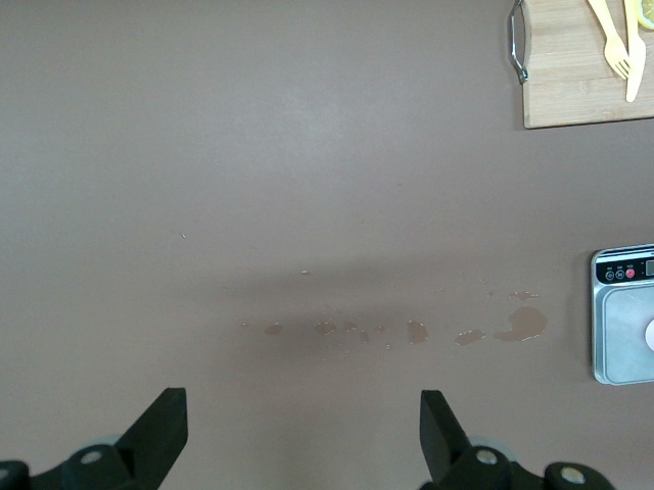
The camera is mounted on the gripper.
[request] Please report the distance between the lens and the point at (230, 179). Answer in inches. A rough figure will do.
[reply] Roughly 21 in
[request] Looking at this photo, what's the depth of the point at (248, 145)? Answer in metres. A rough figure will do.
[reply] Roughly 0.53 m
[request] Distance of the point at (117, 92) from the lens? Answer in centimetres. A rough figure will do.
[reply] Roughly 52 cm
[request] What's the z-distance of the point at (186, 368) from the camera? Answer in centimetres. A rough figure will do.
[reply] Roughly 58 cm
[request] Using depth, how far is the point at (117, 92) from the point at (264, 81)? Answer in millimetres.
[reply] Roughly 196 mm
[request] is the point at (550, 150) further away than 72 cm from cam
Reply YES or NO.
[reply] NO
